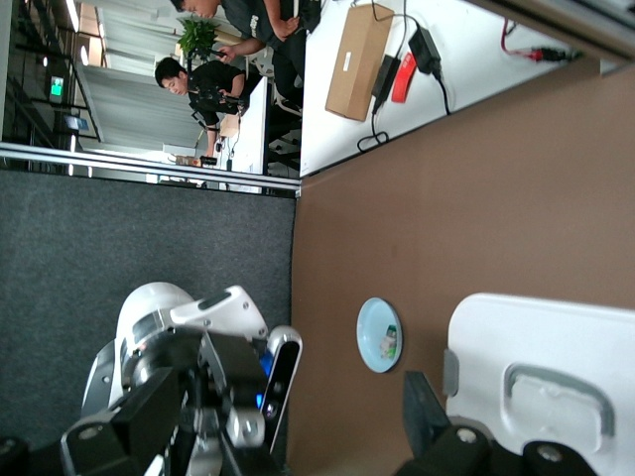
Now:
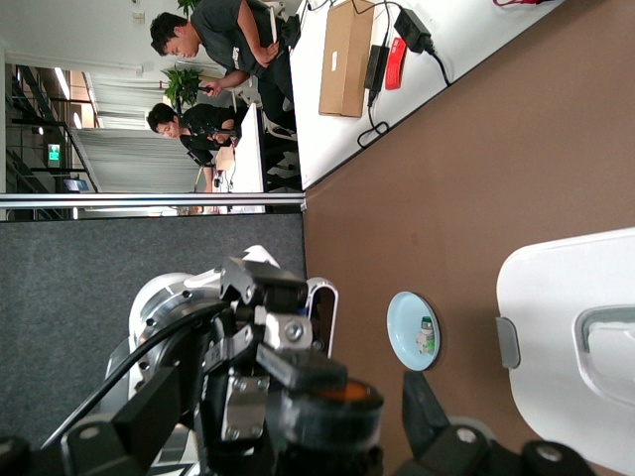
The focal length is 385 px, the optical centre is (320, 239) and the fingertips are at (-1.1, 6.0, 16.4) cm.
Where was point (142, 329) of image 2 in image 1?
[131, 351]
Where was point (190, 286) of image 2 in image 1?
[175, 321]
